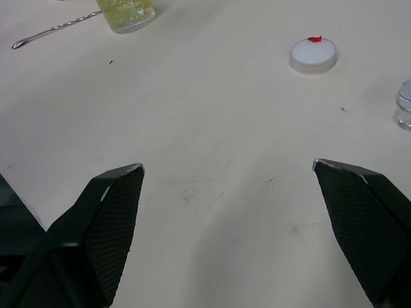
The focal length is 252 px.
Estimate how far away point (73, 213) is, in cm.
6.2
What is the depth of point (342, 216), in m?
0.084
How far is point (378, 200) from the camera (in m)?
0.066
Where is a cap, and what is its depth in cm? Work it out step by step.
Position in the image: (312, 54)
Edges: (290, 55), (337, 55)
Span in the image = 337 − 290 = 47 px
Actual span ≈ 4.1 cm
Distance from the camera = focal length × actual span ÷ span in the image = 252 × 4.1 ÷ 47 = 22.0 cm
